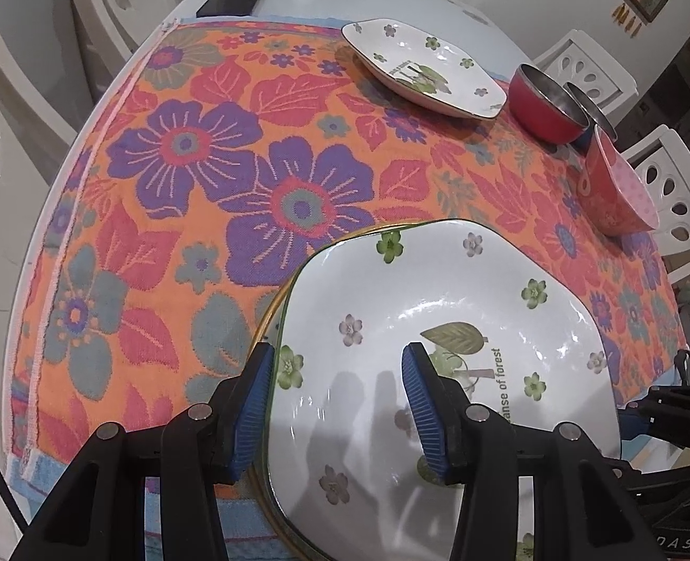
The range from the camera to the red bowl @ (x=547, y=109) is 0.28 meters.
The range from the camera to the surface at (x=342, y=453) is 0.12 meters.
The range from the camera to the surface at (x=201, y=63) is 0.24 meters.
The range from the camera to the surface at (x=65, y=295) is 0.13 meters.
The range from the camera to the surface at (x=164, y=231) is 0.16 meters.
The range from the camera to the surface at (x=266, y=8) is 0.34 meters.
